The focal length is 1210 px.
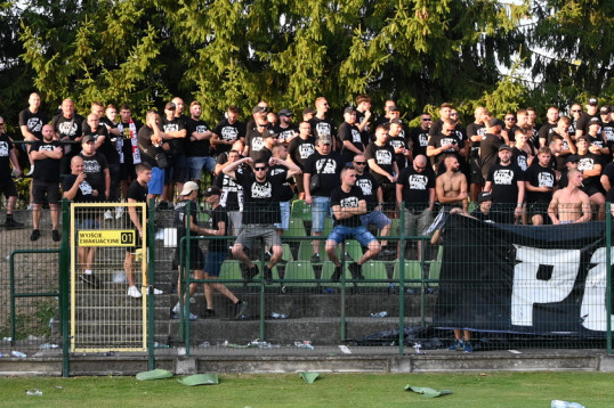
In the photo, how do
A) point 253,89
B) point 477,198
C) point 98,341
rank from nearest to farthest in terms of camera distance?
1. point 98,341
2. point 477,198
3. point 253,89

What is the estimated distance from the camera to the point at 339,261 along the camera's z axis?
1544cm

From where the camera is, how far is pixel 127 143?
62.9 ft

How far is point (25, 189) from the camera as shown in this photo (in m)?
27.3

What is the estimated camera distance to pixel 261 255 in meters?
15.3

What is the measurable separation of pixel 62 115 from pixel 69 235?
4.98 meters

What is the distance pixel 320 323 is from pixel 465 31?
1318cm

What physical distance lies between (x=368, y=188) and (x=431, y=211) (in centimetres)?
146

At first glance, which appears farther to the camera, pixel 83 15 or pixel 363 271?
pixel 83 15

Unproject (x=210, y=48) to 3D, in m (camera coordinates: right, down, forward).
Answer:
(-2.09, -3.38, 26.22)

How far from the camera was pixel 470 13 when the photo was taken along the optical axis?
2709cm

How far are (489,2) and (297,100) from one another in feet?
16.3

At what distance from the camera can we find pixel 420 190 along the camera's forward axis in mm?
17905

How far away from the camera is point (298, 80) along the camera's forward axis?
85.6ft

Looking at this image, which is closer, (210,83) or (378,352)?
(378,352)

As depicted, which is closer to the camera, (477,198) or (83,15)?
(477,198)

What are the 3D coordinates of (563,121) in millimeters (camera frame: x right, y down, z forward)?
(4040, -1304, 19016)

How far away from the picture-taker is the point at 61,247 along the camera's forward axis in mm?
14329

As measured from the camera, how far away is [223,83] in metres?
26.4

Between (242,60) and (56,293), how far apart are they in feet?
42.8

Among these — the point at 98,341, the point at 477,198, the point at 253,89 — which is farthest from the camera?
the point at 253,89

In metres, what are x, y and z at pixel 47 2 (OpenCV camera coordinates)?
(-6.11, -4.74, 28.41)

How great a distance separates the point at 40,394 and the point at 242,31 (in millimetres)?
14995
